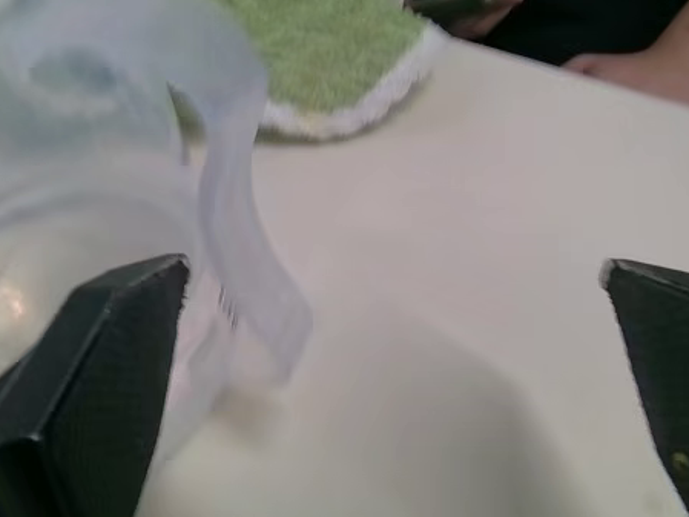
[request] The spot at (276,398) vs the green cloth at (269,9): is the first one nearer the camera? Answer in JSON.
[reply] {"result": true}
[request] What is the direct line distance between the green cloth at (269,9) and the spot at (531,419), in cm? Answer in JSON.
[reply] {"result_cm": 15.5}
[request] camera to the spot at (639,306) distance pls
I need it in cm. Answer in JSON.
[reply] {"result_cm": 9.5}
[request] Camera distance of the spot at (565,450), in cm? Answer in JSON.
[reply] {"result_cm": 12.2}
[request] is the spot at (531,419) more distant from the lens than the spot at (682,433)
Answer in JSON.
[reply] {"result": true}
[request] What distance separates the spot at (682,433) from the spot at (428,59), in cm? Answer in JSON.
[reply] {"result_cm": 16.4}
[request] Determine whether the spot at (287,43) is positioned at a distance of less than 10 cm from the camera. Answer in JSON.
[reply] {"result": false}
